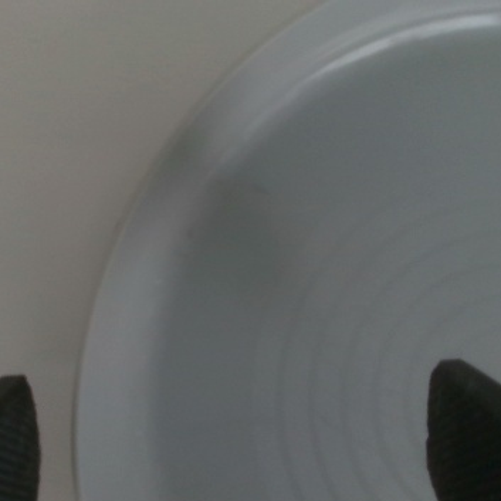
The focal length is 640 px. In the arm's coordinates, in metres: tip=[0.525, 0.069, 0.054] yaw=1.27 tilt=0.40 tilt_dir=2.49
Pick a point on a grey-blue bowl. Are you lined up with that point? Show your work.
Grey-blue bowl: at (371, 270)
Where the gripper would land: (214, 390)
Error right in the picture ≈ 0.039 m
Error up in the picture ≈ 0.027 m
Picture right, in the arm's axes = (cos(yaw), sin(yaw)) = (cos(1.27), sin(1.27)) = (0.296, 0.955)
Picture up, in the arm's axes = (-sin(yaw), cos(yaw)) = (-0.955, 0.296)
Move = error right × picture right + error up × picture up = 0.039 × (0.296, 0.955) + 0.027 × (-0.955, 0.296) = (-0.014, 0.045) m
Goal = tip + move = (0.525, 0.069) + (-0.014, 0.045) = (0.511, 0.114) m
Length of the move = √((-0.014)² + 0.045²) = 0.047 m
Lined up (within 0.02 m)? 0.047 ≥ 0.02, so no
